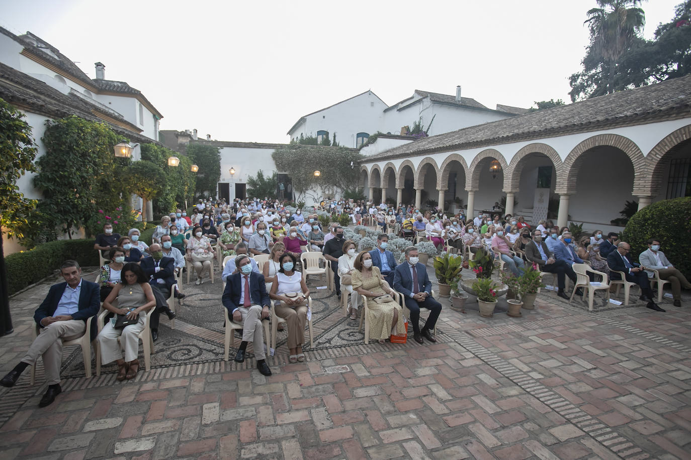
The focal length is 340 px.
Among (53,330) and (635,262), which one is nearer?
(53,330)

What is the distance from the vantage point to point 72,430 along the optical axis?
9.95ft

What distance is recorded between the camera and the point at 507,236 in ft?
31.8

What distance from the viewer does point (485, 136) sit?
15977mm

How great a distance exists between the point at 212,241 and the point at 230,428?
8.15 meters

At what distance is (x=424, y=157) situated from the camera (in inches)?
779

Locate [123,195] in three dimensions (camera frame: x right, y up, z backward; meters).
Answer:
(-7.05, 1.11, -10.85)

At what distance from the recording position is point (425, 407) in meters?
3.49

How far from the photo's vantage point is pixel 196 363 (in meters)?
4.22

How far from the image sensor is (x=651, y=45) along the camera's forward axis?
969 inches

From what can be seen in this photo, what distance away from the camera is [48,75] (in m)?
14.9

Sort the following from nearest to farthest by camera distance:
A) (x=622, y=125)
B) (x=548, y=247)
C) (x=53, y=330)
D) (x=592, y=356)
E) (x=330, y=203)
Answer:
(x=53, y=330) < (x=592, y=356) < (x=548, y=247) < (x=622, y=125) < (x=330, y=203)

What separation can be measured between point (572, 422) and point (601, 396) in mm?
743

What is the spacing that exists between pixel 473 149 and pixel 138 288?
15306mm

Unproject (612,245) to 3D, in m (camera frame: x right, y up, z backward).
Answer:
(6.37, -0.37, -8.14)

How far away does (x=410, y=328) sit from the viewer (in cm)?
548

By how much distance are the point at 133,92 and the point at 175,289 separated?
781 inches

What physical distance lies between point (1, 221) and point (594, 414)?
8.95 m

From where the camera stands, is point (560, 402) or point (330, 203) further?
point (330, 203)

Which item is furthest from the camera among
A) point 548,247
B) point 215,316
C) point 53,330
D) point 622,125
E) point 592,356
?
point 622,125

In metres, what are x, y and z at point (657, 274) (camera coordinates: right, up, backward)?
(6.46, -0.92, -7.07)

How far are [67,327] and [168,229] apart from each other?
4.79 m

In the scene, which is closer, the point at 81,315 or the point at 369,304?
the point at 81,315
